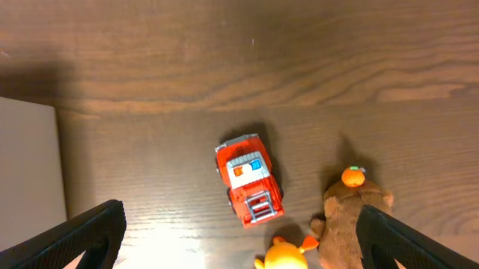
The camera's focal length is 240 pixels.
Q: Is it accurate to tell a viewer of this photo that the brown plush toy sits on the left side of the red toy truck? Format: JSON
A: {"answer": "no"}
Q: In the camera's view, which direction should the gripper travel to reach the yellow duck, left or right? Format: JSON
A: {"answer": "right"}
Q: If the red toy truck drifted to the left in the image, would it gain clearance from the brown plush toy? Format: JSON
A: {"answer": "yes"}
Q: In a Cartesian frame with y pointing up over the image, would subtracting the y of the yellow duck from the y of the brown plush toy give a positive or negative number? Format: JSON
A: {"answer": "positive"}
